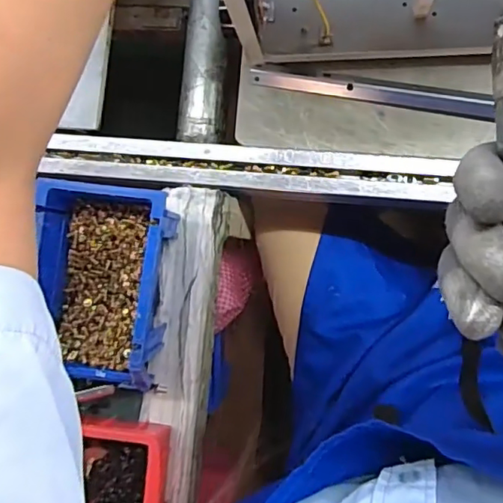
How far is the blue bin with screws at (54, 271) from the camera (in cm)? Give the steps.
Opposite edges: (105, 184), (105, 383)
True size ≈ 16.4 cm
Apparent size = 383 - 184 = 199 px
Focal length ≈ 530 px
Distance = focal length × true size / apparent size = 530 × 16.4 / 199 = 43.7 cm
